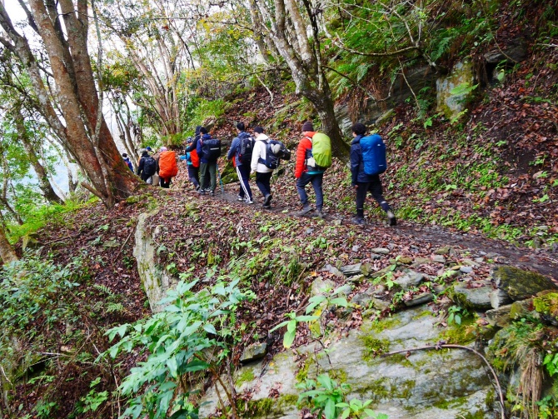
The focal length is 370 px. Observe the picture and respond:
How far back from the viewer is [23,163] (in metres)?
16.7

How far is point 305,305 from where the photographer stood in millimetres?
5235

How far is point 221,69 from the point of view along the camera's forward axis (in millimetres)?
17838

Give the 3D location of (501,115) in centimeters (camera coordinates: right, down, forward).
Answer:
(485, -209, 834)

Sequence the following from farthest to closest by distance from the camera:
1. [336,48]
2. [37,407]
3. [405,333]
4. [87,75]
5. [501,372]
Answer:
[336,48] > [87,75] > [37,407] > [405,333] > [501,372]

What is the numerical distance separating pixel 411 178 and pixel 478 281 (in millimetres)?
5188

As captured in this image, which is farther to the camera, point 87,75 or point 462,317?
point 87,75

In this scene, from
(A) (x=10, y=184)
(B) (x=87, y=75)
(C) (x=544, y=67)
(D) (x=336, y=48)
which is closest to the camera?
(C) (x=544, y=67)

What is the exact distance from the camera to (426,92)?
402 inches

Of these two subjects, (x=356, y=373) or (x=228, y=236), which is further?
(x=228, y=236)

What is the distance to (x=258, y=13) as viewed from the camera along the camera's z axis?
47.8 ft

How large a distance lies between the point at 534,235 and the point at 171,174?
10353mm

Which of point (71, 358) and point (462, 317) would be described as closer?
point (462, 317)

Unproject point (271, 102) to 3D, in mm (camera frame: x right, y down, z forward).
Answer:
(-380, -5157, 17466)

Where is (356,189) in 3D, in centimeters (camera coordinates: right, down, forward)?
(162, -45, 792)

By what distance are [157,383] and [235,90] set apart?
64.1 feet

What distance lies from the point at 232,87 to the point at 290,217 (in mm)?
14653

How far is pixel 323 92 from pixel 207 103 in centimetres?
1174

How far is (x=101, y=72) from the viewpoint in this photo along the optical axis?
10261 millimetres

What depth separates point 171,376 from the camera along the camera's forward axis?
211 cm

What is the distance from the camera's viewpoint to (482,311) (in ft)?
13.5

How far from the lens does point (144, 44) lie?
17920mm

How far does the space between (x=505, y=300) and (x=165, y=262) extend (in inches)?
234
